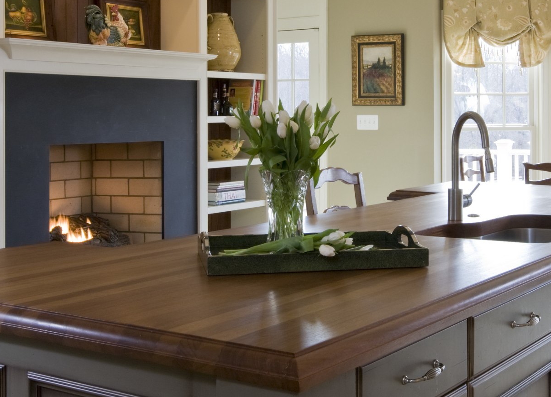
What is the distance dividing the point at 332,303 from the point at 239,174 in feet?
13.7

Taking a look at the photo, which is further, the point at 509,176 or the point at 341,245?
the point at 509,176

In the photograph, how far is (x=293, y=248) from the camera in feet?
6.24

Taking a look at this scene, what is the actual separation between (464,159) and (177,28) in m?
2.48

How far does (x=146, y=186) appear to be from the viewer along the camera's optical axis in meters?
4.92

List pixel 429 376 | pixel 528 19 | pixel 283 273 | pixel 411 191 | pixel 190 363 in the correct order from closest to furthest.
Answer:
pixel 190 363 < pixel 429 376 < pixel 283 273 < pixel 411 191 < pixel 528 19

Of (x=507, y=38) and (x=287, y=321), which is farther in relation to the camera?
(x=507, y=38)

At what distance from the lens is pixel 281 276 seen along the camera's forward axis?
6.02ft

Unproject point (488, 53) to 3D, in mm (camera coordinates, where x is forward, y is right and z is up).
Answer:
(6775, 1747, 1186)

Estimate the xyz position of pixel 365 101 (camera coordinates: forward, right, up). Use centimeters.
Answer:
(688, 74, 79)

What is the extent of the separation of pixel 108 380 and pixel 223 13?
13.7 feet

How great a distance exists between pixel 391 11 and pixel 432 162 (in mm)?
1263

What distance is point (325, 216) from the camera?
2.95 m

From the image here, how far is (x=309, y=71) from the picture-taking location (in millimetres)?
7250

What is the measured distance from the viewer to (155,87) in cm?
474

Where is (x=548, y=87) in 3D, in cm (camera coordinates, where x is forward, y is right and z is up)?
(668, 222, 89)

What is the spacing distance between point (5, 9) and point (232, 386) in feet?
11.1

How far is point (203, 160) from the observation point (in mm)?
5085

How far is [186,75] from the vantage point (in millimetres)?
4917

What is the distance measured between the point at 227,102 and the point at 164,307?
4.03m

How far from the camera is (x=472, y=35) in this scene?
6515mm

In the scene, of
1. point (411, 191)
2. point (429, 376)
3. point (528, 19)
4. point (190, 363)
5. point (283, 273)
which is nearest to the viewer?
point (190, 363)

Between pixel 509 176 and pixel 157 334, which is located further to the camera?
pixel 509 176
